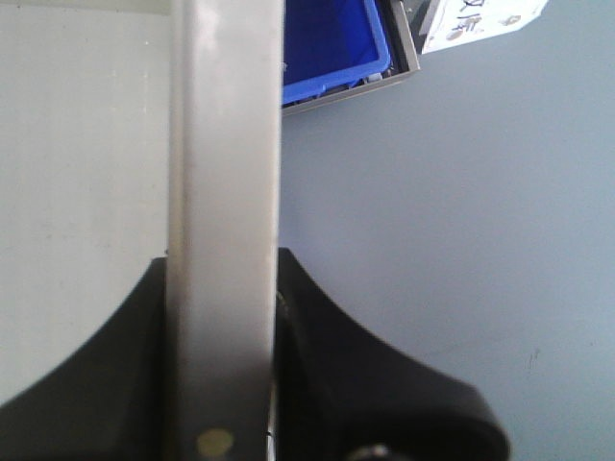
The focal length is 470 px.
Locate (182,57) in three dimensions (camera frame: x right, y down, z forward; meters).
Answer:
(-0.021, -0.026, 0.082)

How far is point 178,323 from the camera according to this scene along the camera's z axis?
0.084 meters

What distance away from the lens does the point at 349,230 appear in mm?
1043

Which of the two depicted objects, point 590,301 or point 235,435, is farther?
point 590,301

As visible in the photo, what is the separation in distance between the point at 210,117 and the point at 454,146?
1013 millimetres

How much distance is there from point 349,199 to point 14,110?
73.1 centimetres

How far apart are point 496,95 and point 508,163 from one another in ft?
0.507

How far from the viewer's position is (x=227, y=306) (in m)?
0.084

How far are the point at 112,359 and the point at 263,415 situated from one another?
0.095 feet

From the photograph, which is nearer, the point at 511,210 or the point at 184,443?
the point at 184,443

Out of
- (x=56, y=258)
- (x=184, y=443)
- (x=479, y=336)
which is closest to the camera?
(x=184, y=443)

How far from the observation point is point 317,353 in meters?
0.073

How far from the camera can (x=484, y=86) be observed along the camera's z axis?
1.059 metres

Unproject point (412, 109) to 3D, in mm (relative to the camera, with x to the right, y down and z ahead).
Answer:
(233, -226, 1040)

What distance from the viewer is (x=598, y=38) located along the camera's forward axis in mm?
1127

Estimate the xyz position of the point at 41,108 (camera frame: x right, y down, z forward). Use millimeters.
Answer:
(-208, -83, 381)

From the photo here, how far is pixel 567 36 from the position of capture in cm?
110.7

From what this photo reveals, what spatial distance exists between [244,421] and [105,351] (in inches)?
1.07

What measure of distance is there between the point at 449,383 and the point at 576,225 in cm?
117.6

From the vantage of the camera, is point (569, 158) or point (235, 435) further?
point (569, 158)

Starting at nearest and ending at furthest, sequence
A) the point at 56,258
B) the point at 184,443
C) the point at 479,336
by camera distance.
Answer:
the point at 184,443, the point at 56,258, the point at 479,336

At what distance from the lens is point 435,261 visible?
3.360ft

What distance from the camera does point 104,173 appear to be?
363mm
